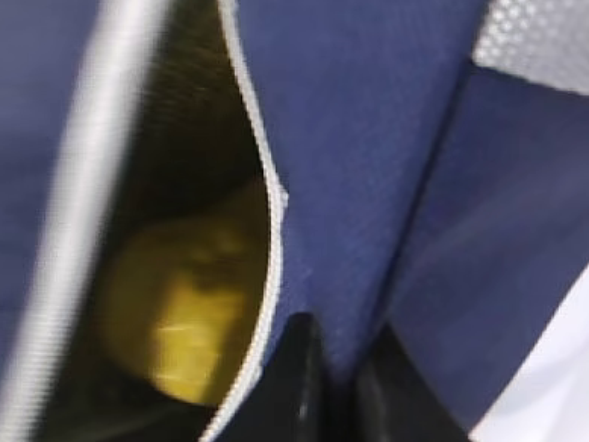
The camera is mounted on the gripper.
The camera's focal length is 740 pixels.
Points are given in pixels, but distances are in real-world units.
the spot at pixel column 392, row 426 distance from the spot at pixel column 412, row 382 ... 0.4 inches.
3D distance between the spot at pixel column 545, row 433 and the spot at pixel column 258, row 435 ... 10.1 inches.
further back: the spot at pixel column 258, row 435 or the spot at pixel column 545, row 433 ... The spot at pixel column 545, row 433.
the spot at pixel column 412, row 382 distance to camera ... 3.7 inches.
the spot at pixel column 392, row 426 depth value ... 3.3 inches.
